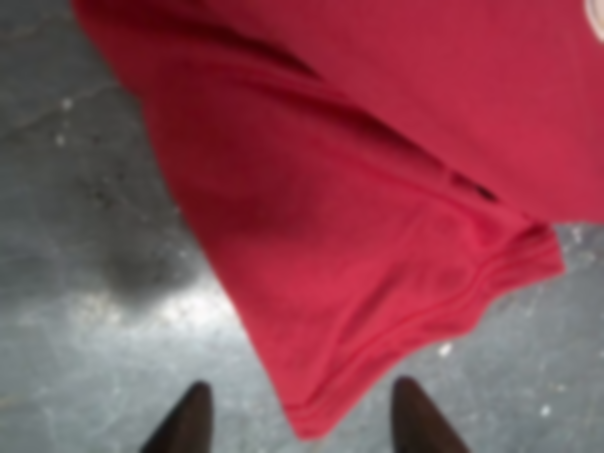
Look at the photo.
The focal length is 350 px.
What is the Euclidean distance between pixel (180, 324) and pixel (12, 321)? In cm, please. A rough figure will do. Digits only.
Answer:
5
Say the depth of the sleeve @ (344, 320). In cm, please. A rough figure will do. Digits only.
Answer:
15
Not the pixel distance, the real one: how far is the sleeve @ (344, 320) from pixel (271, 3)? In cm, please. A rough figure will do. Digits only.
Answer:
11
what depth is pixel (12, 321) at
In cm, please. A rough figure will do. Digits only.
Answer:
11
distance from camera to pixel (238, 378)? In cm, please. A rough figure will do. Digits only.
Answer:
14
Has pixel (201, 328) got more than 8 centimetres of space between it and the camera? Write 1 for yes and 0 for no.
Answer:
1
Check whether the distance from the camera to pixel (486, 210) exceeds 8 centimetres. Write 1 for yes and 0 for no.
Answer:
1
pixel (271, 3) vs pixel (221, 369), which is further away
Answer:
pixel (221, 369)
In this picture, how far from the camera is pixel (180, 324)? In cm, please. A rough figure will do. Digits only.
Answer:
13
